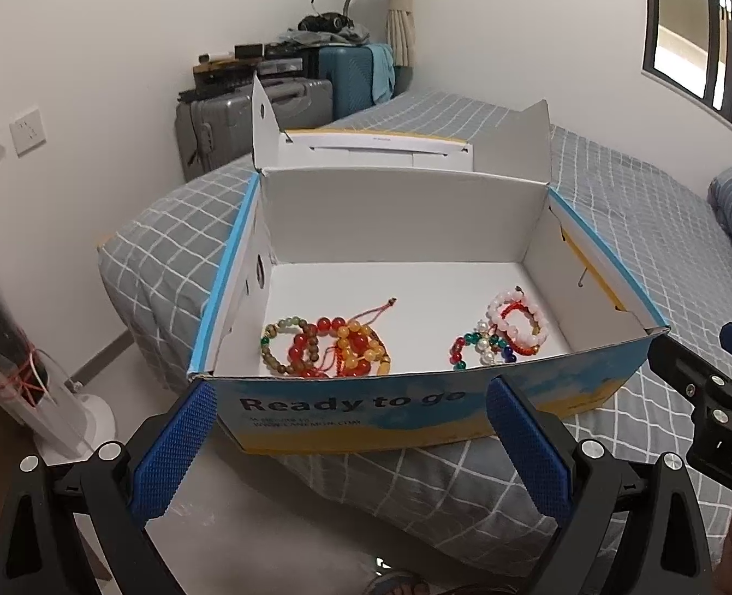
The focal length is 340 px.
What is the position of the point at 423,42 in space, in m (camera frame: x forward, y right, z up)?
(1.098, 0.255, 1.064)

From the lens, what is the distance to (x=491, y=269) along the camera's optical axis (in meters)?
0.40

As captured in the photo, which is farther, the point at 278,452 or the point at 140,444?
the point at 278,452

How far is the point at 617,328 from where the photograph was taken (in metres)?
0.25

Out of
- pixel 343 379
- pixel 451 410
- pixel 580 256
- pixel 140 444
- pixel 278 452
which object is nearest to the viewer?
pixel 140 444

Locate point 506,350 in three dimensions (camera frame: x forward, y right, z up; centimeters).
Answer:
(30.5, 13.7, -5.1)

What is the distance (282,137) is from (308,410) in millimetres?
475

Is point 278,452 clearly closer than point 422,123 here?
Yes

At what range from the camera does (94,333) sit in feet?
2.54

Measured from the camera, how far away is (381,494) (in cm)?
30.3

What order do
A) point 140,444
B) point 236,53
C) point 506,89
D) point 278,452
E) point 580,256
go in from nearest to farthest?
1. point 140,444
2. point 278,452
3. point 580,256
4. point 236,53
5. point 506,89

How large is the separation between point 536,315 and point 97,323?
3.585ft

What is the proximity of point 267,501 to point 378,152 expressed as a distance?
30.36 inches

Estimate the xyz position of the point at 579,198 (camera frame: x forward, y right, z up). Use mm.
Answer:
(683, 533, 240)

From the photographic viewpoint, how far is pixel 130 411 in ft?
2.46

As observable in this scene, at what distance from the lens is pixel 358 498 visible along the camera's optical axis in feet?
1.14

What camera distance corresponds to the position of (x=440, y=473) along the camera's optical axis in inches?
9.70

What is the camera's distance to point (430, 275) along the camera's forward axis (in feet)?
1.26

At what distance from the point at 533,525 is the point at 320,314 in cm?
29.0

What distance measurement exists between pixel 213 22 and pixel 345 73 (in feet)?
1.54

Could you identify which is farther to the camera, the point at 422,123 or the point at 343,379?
the point at 422,123

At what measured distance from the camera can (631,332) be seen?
0.23 metres

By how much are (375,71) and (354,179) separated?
39.68 inches
